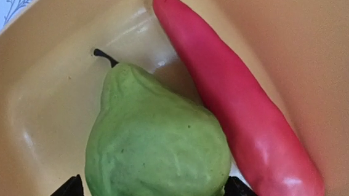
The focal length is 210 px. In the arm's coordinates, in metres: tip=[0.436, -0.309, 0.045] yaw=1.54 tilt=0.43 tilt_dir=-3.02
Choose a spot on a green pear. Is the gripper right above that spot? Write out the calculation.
Green pear: at (155, 165)
Spot straight below the gripper: (153, 188)
Offset right in the picture ≈ 0.002 m
Offset up in the picture ≈ 0.021 m
Picture right, in the arm's axes = (cos(yaw), sin(yaw)) = (cos(1.54), sin(1.54)) = (0.031, 1.000)
Picture up, in the arm's axes = (-sin(yaw), cos(yaw)) = (-1.000, 0.031)
Move = offset right × picture right + offset up × picture up = 0.002 × (0.031, 1.000) + 0.021 × (-1.000, 0.031) = (-0.021, 0.003) m
Target = tip + move = (0.436, -0.309) + (-0.021, 0.003) = (0.415, -0.306) m
Length of the move = √((-0.021)² + 0.003²) = 0.021 m
Lined up (within 0.02 m)? 0.021 ≥ 0.02, so no
